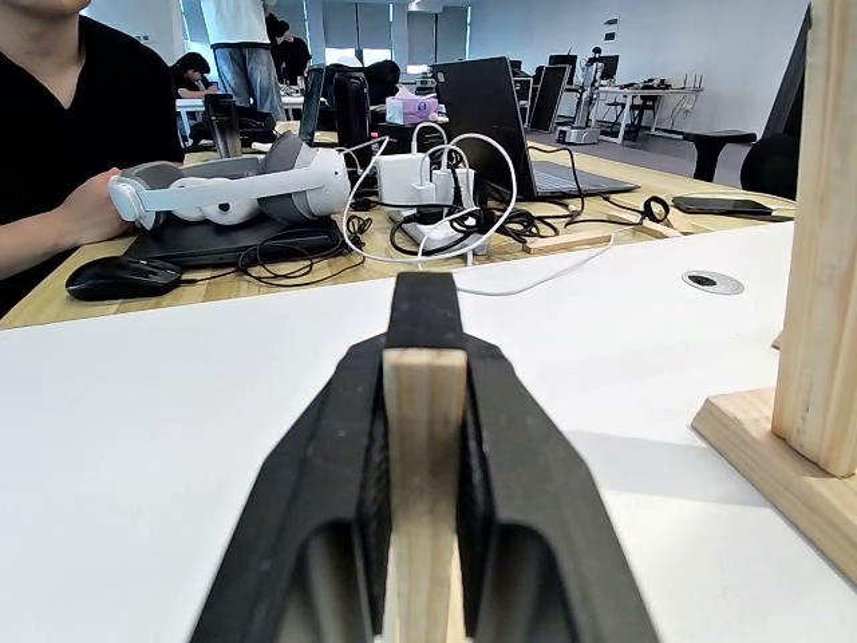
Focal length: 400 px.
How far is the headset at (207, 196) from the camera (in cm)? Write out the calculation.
Real size ≈ 29.0 cm
Opposite edges: (119, 215), (345, 167)
Size in pixels = √((345 − 119)² + (215 − 167)²) = 231 px
Distance = focal length × real size / size in pixels = 400 × 29.0 / 231 = 50.2 cm
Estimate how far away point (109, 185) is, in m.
0.524
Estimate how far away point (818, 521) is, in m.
0.195
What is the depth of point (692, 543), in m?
0.206
